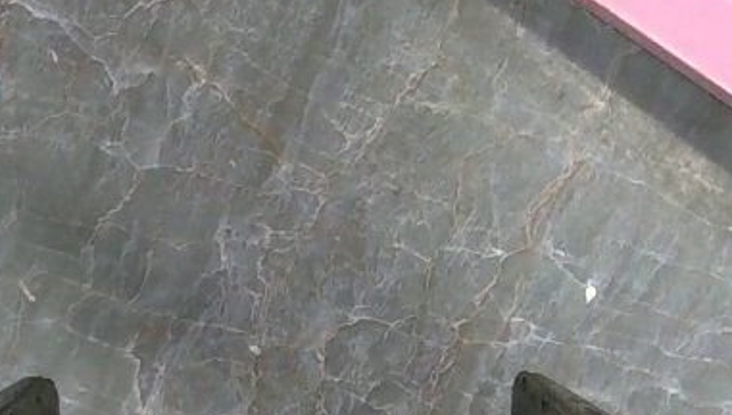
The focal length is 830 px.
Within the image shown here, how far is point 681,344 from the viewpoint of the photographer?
0.893 ft

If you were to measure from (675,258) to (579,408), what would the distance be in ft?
0.528

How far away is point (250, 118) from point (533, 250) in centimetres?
9.6

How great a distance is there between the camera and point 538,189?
0.858 ft

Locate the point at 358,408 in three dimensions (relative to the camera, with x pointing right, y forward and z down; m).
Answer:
(-0.003, 0.261, 0.064)

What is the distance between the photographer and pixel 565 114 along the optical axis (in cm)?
26.0

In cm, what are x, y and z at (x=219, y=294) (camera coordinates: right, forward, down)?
(-4.5, 25.3, 2.7)

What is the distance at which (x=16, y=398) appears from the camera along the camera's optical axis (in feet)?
0.404

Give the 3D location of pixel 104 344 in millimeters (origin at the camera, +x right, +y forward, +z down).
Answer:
(-81, 250, 43)

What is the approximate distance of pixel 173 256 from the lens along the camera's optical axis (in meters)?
0.250

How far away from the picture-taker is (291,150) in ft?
0.824

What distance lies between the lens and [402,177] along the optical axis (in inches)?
10.08

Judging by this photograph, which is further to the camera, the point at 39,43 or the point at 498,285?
the point at 498,285

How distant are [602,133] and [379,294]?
0.083m

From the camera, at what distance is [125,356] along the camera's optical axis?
251 mm

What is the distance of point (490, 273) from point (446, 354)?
0.029 meters

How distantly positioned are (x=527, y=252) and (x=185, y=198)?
0.106m

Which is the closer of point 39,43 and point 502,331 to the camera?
point 39,43

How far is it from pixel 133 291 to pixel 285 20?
0.093 m

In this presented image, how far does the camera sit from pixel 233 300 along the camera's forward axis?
253mm
